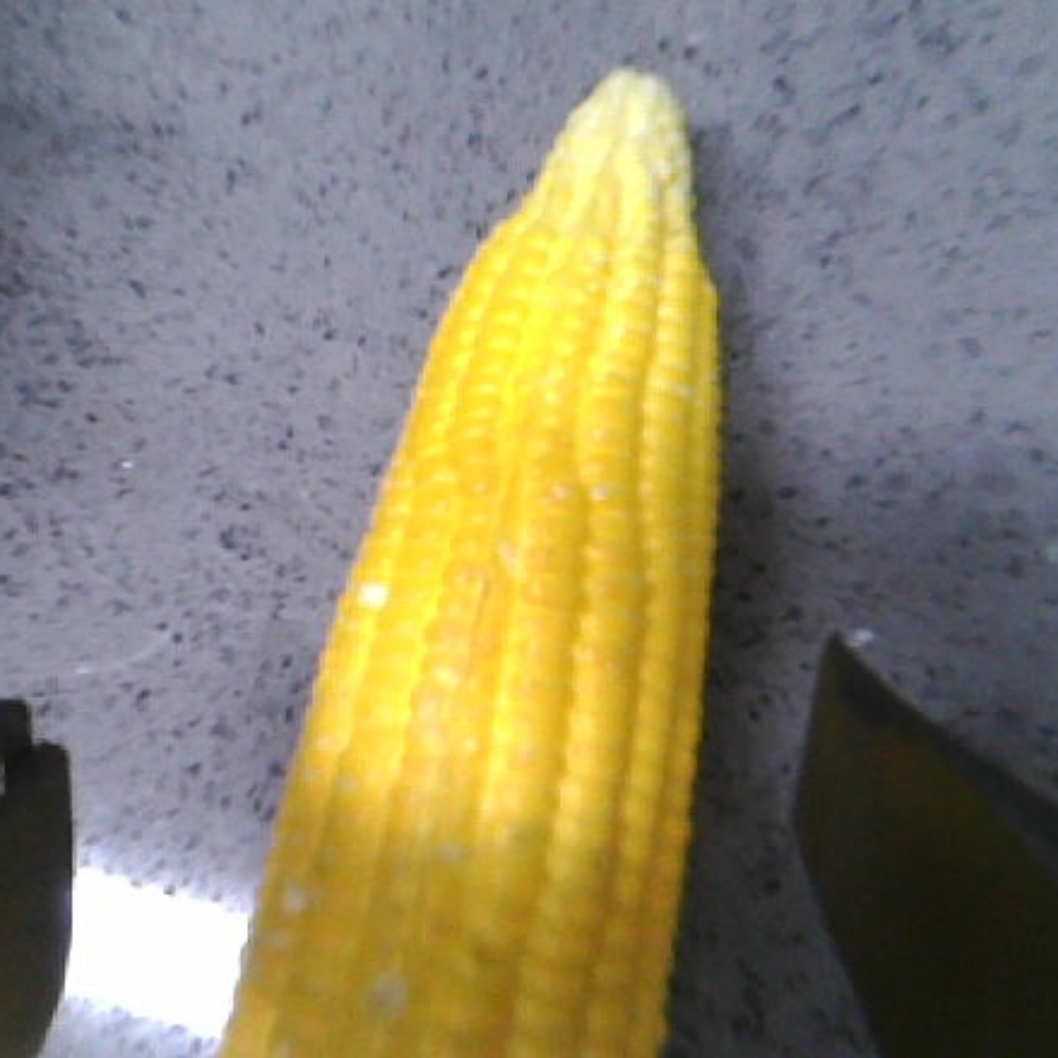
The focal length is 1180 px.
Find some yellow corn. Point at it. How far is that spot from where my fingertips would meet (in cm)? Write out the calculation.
Where the fingertips would meet: at (433, 778), depth ≈ 11.7 cm
Yellow corn: at (472, 888), depth ≈ 13.0 cm
Ahead = object depth - fingertip depth = 13.0 - 11.7 = 1.3 cm
Right of the fingertips ≈ 0.5 cm
Down from the fingertips ≈ 1.6 cm
Distance = √(ahead² + right² + down²) = √(1.3² + 0.5² + 1.6²) = 2.1 cm
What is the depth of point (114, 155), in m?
0.226
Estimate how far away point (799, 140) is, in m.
0.201
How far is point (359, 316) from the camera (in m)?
0.206
